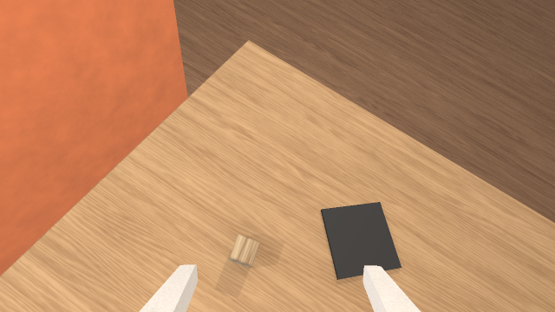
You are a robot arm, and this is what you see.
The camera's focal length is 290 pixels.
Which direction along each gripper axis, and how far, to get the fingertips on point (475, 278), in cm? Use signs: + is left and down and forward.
-27.2, 19.6, 25.2
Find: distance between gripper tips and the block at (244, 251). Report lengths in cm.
23.8
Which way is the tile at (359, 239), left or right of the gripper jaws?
right
